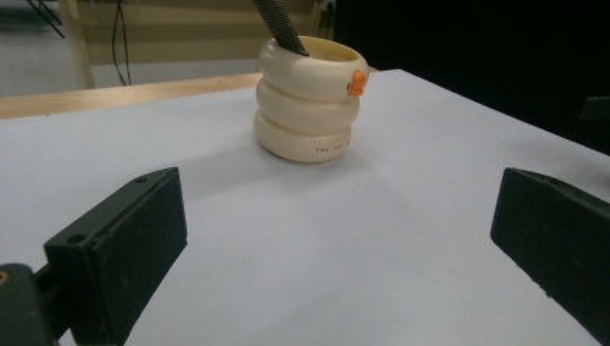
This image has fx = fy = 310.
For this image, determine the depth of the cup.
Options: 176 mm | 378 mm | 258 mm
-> 258 mm
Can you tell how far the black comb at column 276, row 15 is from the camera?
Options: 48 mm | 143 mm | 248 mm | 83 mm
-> 248 mm
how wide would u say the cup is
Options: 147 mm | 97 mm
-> 97 mm
